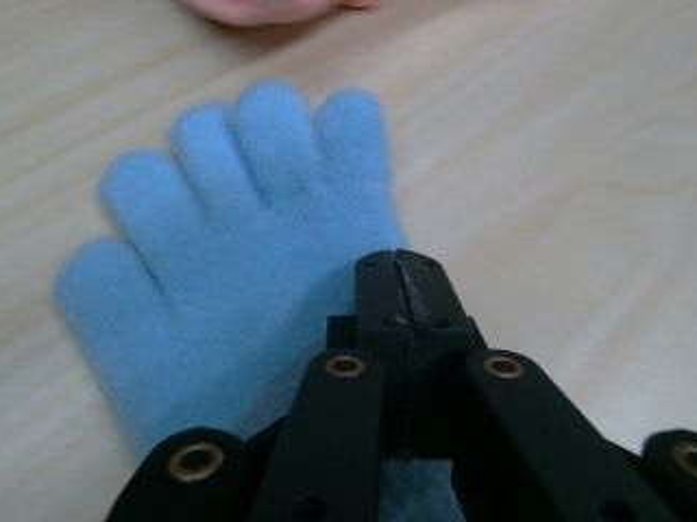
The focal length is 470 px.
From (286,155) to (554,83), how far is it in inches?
3.91

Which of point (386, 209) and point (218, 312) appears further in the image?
point (386, 209)

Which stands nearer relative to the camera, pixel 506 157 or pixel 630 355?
pixel 630 355

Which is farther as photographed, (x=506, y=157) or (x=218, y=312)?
(x=506, y=157)

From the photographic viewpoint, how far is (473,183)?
0.136 metres

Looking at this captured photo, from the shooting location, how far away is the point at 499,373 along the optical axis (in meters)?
0.070

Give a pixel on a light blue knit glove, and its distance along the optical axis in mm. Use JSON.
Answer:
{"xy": [242, 229], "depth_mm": 102}

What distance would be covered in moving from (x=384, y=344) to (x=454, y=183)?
0.072 m

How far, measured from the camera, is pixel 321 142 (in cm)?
11.9

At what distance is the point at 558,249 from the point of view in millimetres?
129

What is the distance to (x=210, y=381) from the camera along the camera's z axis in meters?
0.088

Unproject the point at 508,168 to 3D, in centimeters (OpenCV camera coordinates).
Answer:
(4.7, -2.7, 13.9)

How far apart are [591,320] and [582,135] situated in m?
0.062

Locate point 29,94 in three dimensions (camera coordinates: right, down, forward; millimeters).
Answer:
(-91, -47, 134)

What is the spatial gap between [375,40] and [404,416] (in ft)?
0.413

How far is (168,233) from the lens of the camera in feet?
0.324

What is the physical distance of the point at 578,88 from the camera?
156 millimetres

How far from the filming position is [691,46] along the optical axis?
0.171 metres
